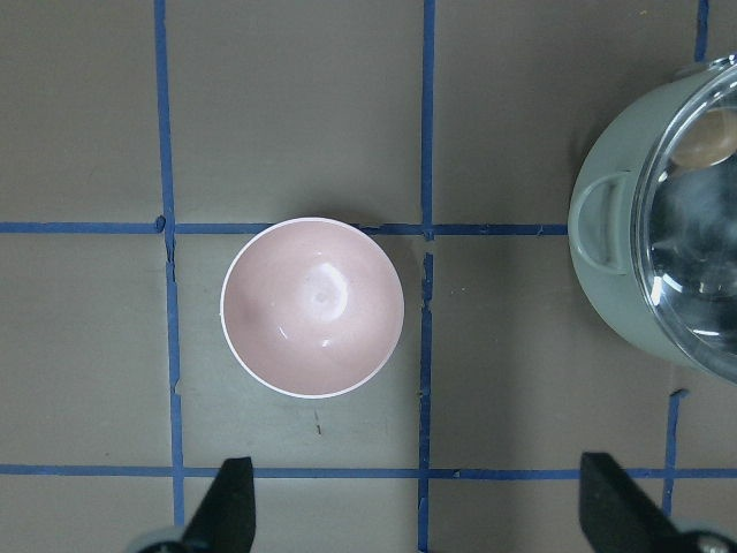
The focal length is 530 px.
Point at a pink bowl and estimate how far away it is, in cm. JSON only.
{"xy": [313, 302], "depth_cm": 48.6}
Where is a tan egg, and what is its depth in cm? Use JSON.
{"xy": [707, 143], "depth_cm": 41.1}
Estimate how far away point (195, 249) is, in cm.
48.7
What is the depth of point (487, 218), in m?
0.483
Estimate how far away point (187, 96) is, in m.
0.467
